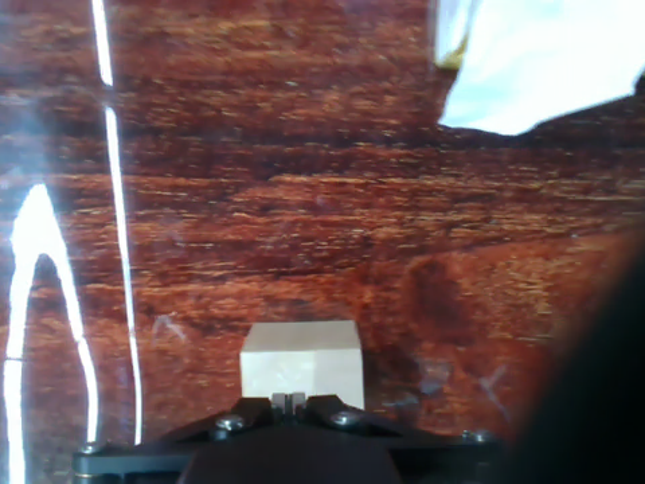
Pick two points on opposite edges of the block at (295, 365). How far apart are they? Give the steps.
True span ≈ 5.7 cm
Edge pixels: (241, 365), (362, 365)
Span in the image = 362 - 241 = 121 px
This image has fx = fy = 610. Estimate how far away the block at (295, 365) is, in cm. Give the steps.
Depth = focal length × true span / span in the image = 610 × 5.7 / 121 = 28.7 cm
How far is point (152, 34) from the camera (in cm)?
33.1
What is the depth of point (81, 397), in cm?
34.7
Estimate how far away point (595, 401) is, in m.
0.343
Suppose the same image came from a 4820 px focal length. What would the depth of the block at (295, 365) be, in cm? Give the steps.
Depth = focal length × true span / span in the image = 4820 × 5.7 / 121 = 227.1 cm
